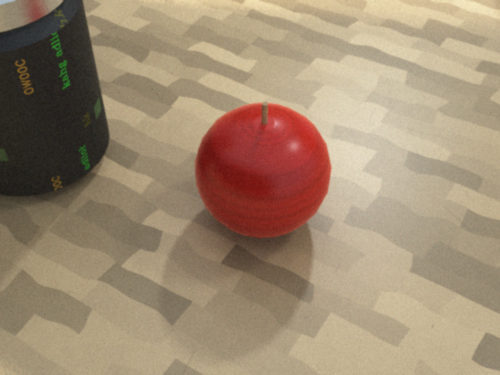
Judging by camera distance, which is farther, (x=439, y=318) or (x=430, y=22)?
(x=430, y=22)

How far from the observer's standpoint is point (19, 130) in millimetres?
277

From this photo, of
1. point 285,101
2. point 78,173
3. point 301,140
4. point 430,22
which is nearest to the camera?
point 301,140

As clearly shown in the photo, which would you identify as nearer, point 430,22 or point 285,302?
point 285,302

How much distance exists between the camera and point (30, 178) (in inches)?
11.73

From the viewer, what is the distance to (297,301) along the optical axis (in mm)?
273

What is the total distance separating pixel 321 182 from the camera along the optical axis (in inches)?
10.66

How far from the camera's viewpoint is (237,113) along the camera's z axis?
0.902 ft

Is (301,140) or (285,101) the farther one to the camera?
(285,101)

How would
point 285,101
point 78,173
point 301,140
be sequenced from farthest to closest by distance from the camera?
point 285,101 > point 78,173 > point 301,140

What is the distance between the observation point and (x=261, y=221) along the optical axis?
26.7cm

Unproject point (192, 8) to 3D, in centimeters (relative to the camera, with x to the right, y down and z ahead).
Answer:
(-3.9, -12.1, 43.2)

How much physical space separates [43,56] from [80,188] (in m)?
0.079

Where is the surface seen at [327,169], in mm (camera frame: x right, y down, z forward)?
(33, -8, 275)

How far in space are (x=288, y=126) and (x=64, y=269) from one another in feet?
0.384

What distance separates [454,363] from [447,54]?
0.214 metres

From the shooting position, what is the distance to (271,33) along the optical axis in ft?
1.352

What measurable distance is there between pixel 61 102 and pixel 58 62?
20mm

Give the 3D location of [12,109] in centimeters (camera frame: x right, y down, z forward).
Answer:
(-10.0, -3.3, 26.9)

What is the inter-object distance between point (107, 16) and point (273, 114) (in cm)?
20.3

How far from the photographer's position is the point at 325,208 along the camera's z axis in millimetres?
310

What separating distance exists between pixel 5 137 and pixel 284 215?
12.6 cm

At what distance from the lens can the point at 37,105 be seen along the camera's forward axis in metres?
0.272
